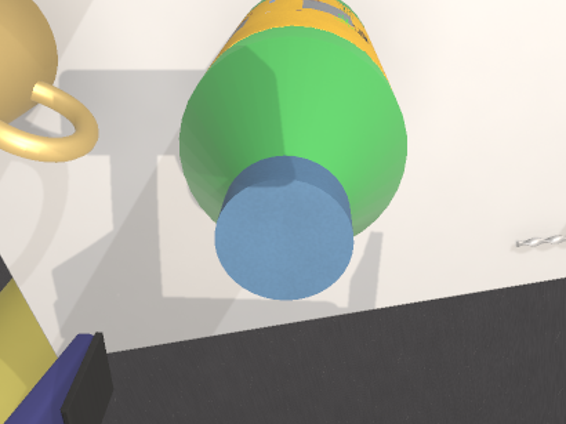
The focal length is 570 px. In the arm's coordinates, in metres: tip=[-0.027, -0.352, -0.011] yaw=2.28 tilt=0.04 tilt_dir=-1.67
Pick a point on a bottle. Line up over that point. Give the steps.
Bottle: at (300, 115)
Going straight down, the gripper lands at: (336, 242)
Offset right in the picture ≈ -0.011 m
Offset up in the picture ≈ 0.042 m
Picture right, in the arm's axes = (cos(yaw), sin(yaw)) = (cos(2.28), sin(2.28)) = (-0.651, 0.759)
Picture up, in the arm's axes = (-sin(yaw), cos(yaw)) = (-0.759, -0.651)
Move = offset right × picture right + offset up × picture up = -0.011 × (-0.651, 0.759) + 0.042 × (-0.759, -0.651) = (-0.025, -0.036) m
Target = tip + move = (-0.027, -0.352) + (-0.025, -0.036) = (-0.052, -0.388) m
Distance to move = √((-0.025)² + (-0.036)²) = 0.044 m
Lined up before the move (within 0.02 m)? 0.044 ≥ 0.02, so no
